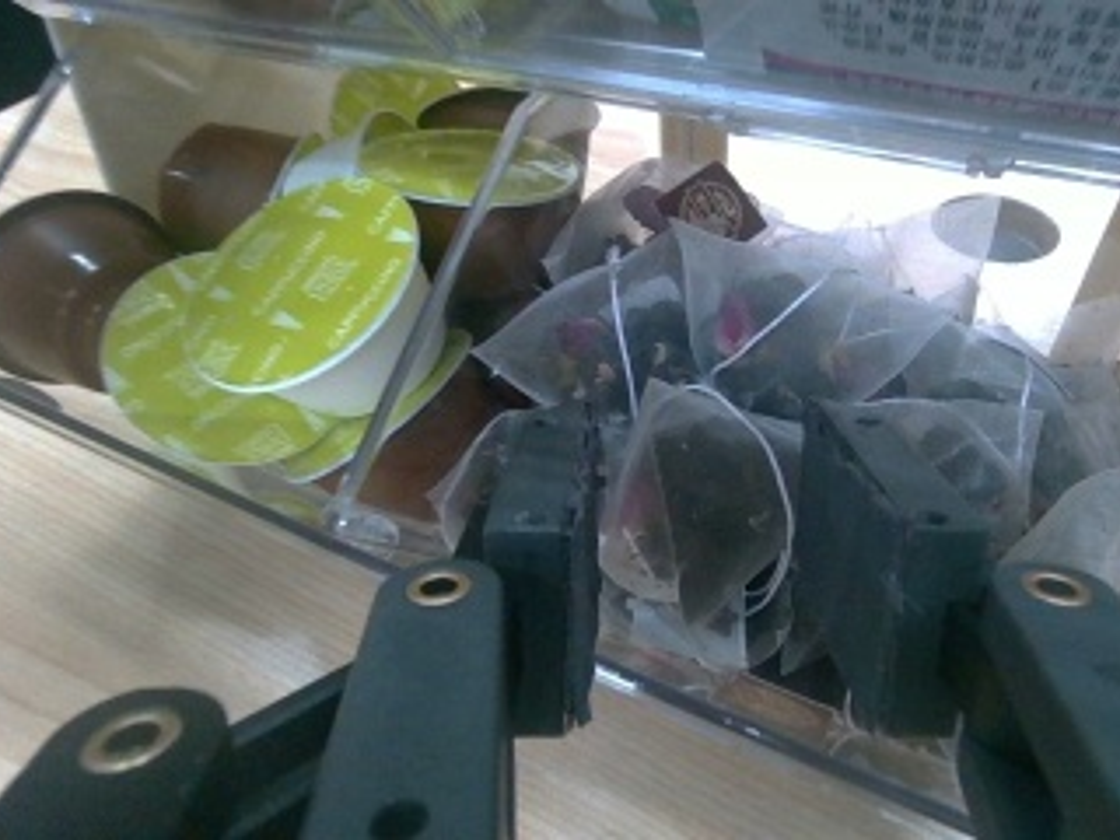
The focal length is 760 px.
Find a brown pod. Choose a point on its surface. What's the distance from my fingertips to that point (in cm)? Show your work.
Where the fingertips would meet: at (695, 477), depth ≈ 11.2 cm
Brown pod: at (61, 253), depth ≈ 17.9 cm
Forward = object depth − fingertip depth = 17.9 − 11.2 = 6.7 cm
Right of the fingertips ≈ -14.5 cm
Down from the fingertips ≈ -4.8 cm
Distance = √(forward² + right² + down²) = √(6.7² + (-14.5)² + (-4.8)²) = 16.7 cm
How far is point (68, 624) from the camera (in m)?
0.208
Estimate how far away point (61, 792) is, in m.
0.050
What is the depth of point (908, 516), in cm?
7.5
